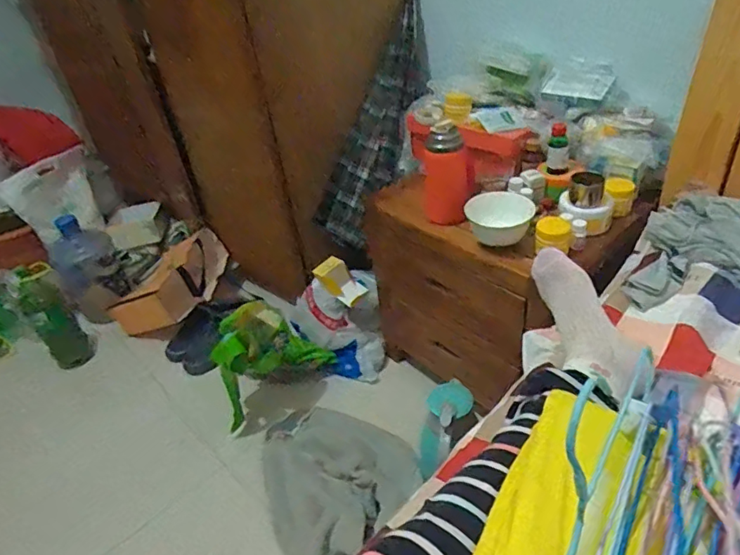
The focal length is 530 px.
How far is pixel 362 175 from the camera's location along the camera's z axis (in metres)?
1.392

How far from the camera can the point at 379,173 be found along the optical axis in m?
1.378

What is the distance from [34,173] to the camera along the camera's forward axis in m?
1.655

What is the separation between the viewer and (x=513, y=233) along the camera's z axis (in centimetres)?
93.4

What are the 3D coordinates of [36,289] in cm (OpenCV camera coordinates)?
(-95.6, 3.6, 160.1)

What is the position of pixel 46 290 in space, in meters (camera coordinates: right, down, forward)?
(-0.961, 0.039, 1.659)

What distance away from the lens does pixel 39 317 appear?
1674 mm

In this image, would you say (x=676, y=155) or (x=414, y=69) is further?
(x=414, y=69)

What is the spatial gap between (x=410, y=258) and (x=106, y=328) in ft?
3.403

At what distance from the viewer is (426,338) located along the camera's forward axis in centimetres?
139.8

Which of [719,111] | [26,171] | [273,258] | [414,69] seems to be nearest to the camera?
[719,111]

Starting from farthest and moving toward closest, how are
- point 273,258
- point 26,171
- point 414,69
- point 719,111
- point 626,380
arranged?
point 273,258, point 26,171, point 414,69, point 719,111, point 626,380

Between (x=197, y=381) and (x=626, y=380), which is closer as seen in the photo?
(x=626, y=380)

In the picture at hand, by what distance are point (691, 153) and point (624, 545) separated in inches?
31.52

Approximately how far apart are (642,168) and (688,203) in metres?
0.182

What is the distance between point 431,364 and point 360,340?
7.89 inches

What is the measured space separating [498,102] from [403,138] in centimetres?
27.3

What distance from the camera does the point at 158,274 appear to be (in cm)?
168.5

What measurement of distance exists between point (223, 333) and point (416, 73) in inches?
33.23

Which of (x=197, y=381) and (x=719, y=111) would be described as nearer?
(x=719, y=111)

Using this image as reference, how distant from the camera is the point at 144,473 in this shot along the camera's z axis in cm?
132.8

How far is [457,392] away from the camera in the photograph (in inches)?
38.32

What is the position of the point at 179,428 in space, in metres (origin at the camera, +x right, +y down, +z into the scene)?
(-0.475, 0.379, 1.372)
